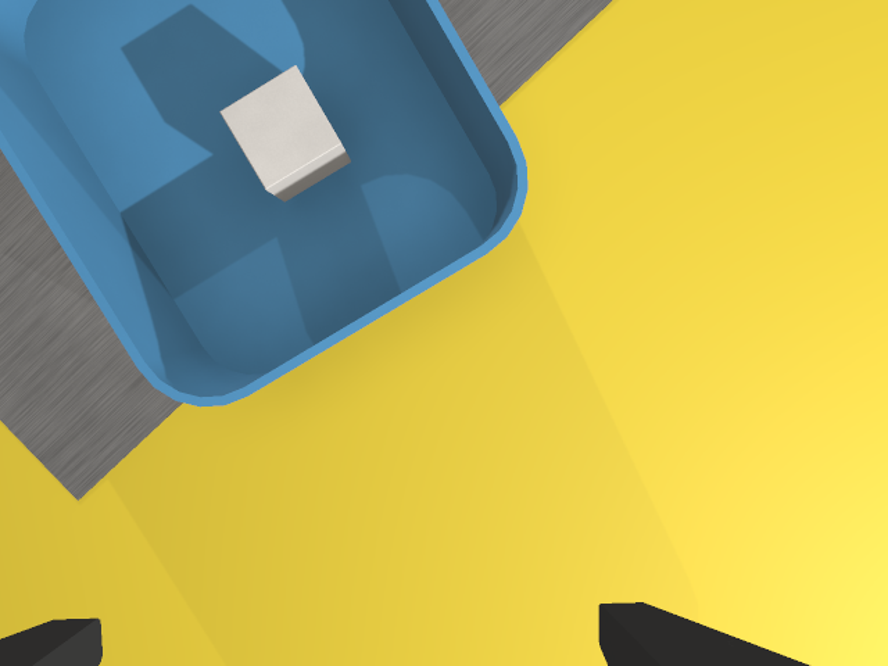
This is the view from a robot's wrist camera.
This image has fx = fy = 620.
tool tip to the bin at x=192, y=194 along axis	21.2cm
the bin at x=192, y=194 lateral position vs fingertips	9.7cm to the left
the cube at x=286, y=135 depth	27.5cm
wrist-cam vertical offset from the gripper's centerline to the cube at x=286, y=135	13.1cm up
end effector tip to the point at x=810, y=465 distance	30.6cm
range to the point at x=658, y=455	32.6cm
